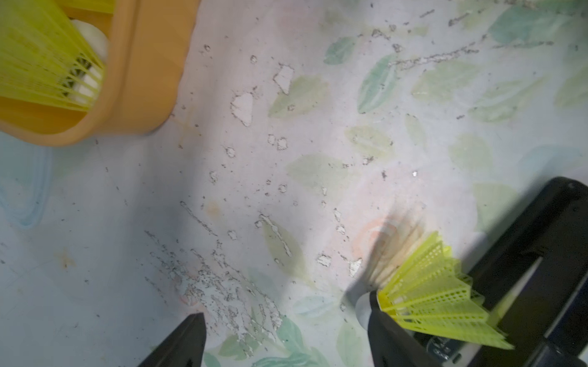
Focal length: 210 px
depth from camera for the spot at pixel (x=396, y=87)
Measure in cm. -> 15 centimetres
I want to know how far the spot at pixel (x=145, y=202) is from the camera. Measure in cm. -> 18 centimetres
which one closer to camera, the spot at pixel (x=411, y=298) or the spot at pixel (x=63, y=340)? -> The spot at pixel (x=411, y=298)
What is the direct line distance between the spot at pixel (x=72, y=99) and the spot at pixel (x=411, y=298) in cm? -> 24 centimetres
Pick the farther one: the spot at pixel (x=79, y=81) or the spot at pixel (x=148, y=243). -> The spot at pixel (x=148, y=243)
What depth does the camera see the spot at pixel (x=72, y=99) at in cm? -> 13 centimetres
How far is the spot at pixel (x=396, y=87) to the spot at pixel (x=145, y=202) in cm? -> 22 centimetres
